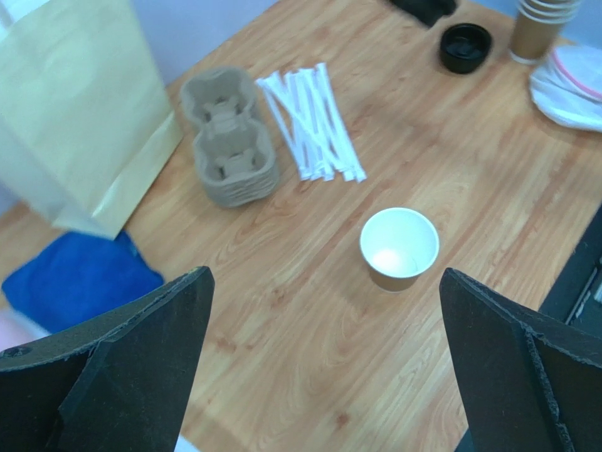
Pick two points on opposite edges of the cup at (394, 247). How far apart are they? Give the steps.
Actual size ≈ 9.4 cm
Edge pixels: (369, 273), (425, 217)
Size in the image = √((425 - 369)² + (273 - 217)²) = 79 px
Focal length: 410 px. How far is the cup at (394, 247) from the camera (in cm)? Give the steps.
Depth = focal length × actual size / size in the image = 410 × 9.4 / 79 = 48.8 cm
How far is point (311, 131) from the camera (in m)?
0.660
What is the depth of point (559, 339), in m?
0.084
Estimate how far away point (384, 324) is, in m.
0.515
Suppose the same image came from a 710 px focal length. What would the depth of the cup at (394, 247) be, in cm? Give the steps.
Depth = focal length × actual size / size in the image = 710 × 9.4 / 79 = 84.5 cm
